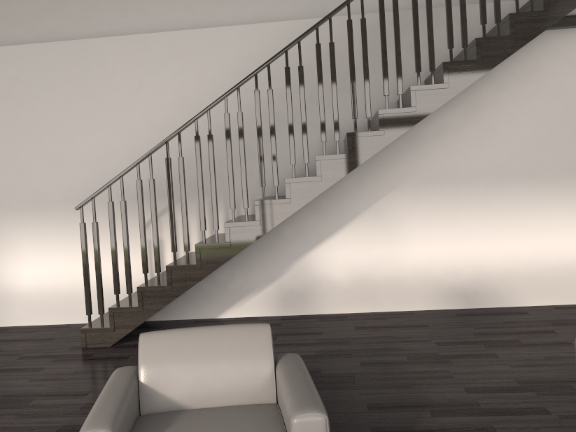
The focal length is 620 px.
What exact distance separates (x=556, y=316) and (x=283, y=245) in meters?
2.64

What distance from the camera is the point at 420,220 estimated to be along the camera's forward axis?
6274 mm

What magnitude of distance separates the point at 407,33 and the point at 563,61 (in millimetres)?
1517

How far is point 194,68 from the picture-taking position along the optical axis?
632 centimetres

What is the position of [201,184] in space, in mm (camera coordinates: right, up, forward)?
(-760, 276, 5401)

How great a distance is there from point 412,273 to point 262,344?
3609mm

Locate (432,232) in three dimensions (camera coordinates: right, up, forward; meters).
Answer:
(1.44, -0.17, 6.27)

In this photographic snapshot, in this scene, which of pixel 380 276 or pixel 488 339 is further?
pixel 380 276

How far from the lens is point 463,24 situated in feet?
16.9

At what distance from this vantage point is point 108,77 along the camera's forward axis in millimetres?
6389

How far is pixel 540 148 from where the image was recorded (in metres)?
6.15

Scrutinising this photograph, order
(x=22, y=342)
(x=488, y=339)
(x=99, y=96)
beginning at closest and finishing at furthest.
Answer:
(x=488, y=339), (x=22, y=342), (x=99, y=96)

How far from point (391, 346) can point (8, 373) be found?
3084mm

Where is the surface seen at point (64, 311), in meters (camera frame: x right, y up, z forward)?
(-2.40, -1.02, 6.58)

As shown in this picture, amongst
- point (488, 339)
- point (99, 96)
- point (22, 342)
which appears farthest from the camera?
point (99, 96)

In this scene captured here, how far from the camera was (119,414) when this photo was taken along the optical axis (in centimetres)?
244

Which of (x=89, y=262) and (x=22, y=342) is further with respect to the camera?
(x=89, y=262)

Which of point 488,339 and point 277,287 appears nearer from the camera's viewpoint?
point 488,339

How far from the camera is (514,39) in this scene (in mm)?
5138

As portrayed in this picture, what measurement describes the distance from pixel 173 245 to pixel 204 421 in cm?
295

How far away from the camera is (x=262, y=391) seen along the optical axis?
2.91 m

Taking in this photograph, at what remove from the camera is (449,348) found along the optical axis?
495 cm

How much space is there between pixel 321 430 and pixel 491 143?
4.53 m
